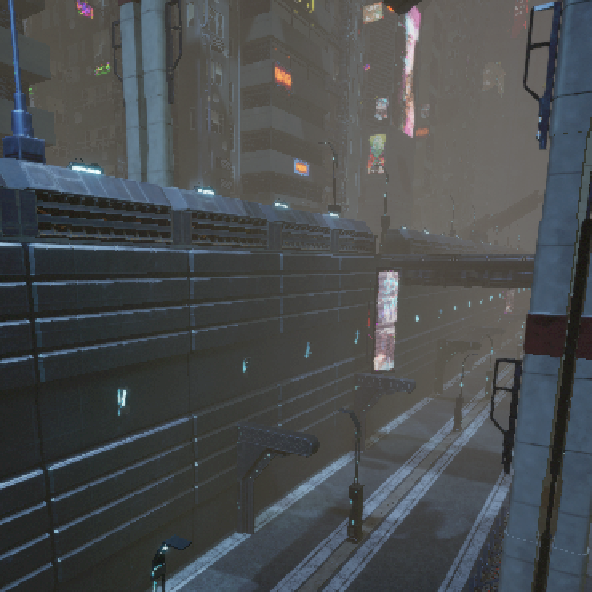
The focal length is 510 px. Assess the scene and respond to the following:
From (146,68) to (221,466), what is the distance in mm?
15729

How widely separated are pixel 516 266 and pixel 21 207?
26.8m

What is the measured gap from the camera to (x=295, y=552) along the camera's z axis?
19445 mm

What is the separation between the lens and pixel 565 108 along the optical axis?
13.8m

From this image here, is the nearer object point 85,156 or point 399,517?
point 399,517

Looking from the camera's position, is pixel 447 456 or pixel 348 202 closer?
pixel 447 456

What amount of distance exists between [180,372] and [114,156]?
87.4ft

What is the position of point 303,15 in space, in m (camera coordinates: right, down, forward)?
(0.38, -21.07, 43.26)

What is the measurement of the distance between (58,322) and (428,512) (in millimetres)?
18583

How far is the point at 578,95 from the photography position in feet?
44.9

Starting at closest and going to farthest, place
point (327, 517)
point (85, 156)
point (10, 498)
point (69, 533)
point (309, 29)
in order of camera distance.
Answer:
point (10, 498), point (69, 533), point (327, 517), point (85, 156), point (309, 29)

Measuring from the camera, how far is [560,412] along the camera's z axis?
14.3 meters

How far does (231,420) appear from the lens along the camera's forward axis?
20360mm

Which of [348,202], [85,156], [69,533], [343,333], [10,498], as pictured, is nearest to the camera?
[10,498]

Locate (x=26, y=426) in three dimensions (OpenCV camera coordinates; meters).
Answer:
(-7.19, 3.50, 12.92)

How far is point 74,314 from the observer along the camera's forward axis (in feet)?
46.8

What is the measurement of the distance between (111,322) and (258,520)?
1228 cm

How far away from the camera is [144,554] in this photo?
652 inches

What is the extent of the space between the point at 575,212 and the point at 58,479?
1546cm

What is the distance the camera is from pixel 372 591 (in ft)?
56.1

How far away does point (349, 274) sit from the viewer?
97.0 ft

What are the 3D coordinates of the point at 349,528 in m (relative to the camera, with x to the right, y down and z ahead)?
(2.23, 9.80, 20.32)
